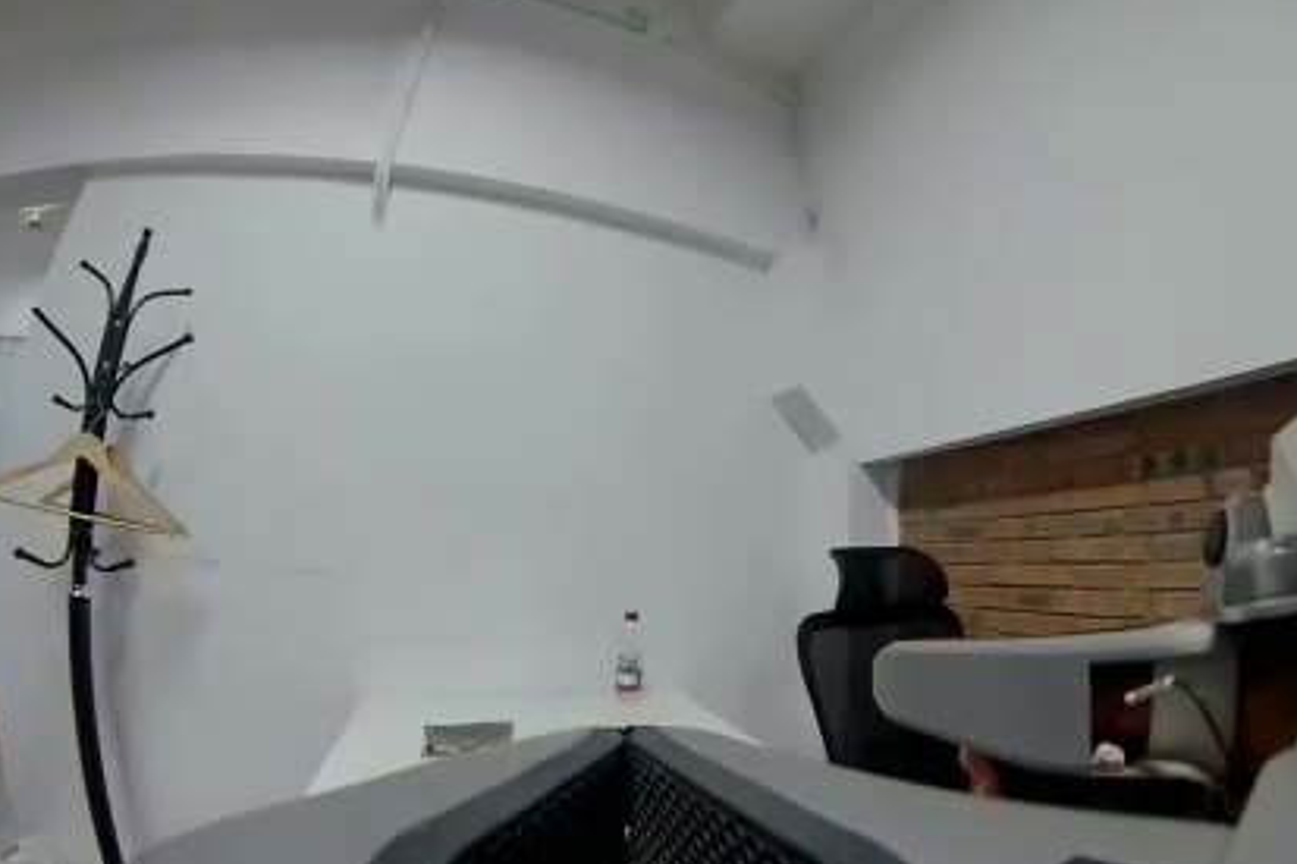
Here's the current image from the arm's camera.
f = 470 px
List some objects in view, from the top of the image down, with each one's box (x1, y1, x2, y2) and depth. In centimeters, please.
- black office chair: [798, 547, 967, 789]; 105.0 cm
- small plastic bottle: [616, 610, 644, 697]; 114.0 cm

